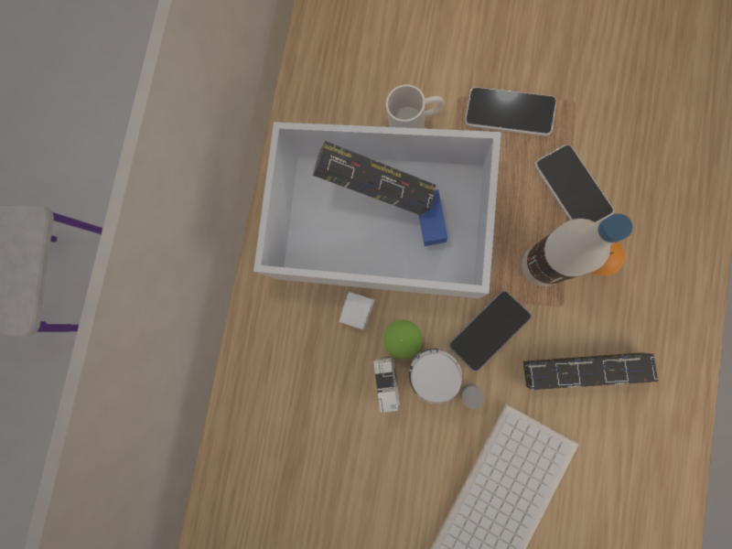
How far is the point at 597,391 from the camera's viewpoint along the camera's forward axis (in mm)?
744

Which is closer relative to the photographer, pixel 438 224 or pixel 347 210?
pixel 438 224

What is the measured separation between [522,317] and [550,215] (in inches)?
7.56

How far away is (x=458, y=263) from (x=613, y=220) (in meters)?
0.331

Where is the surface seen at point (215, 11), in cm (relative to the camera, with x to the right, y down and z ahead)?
(-26.0, -45.5, 75.3)

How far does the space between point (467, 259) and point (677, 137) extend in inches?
16.94

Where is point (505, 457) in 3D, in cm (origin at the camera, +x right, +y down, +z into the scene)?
(23.5, 30.7, 73.4)

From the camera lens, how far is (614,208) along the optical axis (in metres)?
0.777

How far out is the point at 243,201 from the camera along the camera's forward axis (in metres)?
0.982

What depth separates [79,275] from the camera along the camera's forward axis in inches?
75.48

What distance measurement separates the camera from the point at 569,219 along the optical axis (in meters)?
0.780

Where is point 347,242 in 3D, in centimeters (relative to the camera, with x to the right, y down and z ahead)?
(-3.6, -6.2, 82.8)

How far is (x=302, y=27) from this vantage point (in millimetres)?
899

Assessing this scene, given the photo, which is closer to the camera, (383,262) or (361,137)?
(361,137)

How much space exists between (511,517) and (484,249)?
44.9cm

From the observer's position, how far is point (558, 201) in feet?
2.576

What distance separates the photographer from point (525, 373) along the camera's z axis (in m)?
0.753

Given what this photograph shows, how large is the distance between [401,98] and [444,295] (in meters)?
0.373

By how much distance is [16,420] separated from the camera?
6.142 ft

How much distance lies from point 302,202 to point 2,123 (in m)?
2.091
